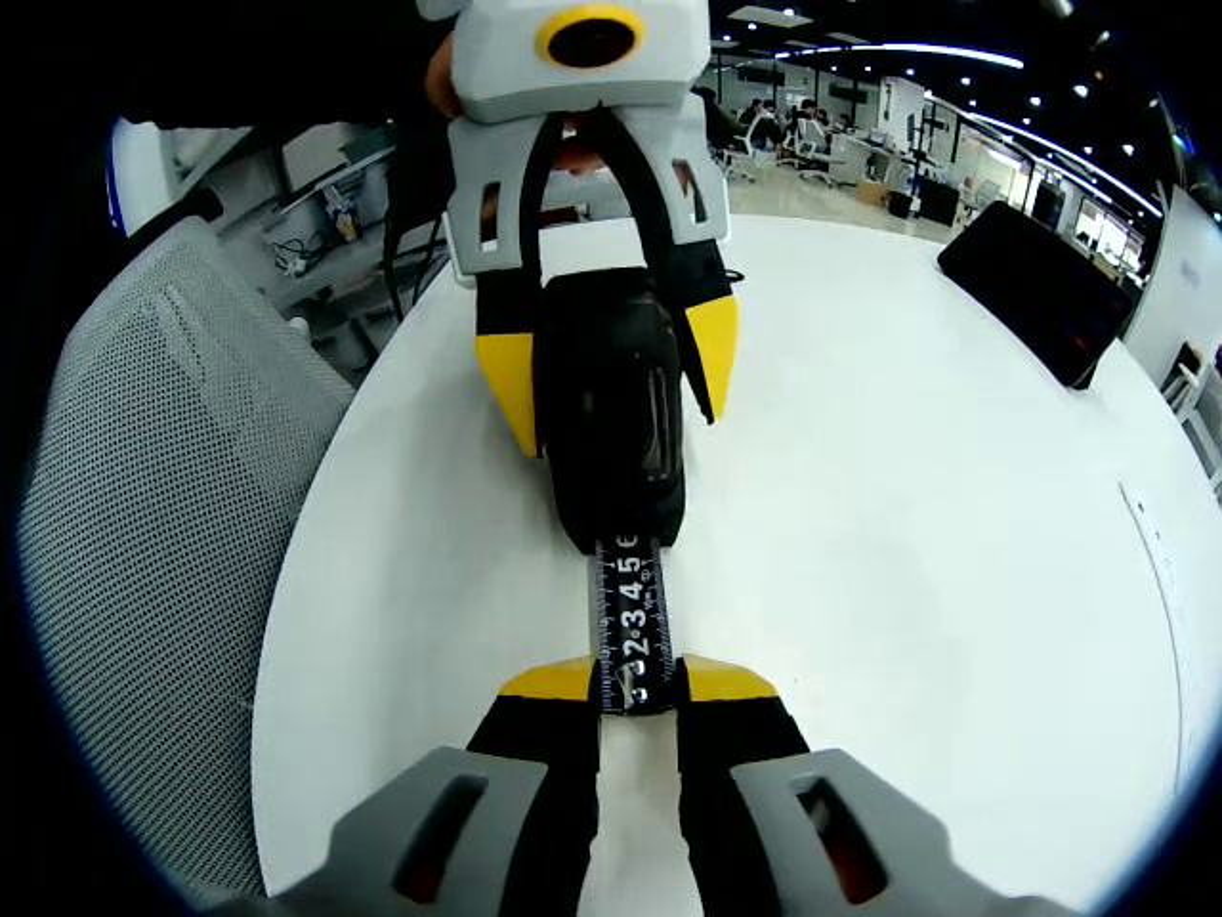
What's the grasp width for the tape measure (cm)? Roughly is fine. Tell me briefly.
I'd say 2 centimetres.

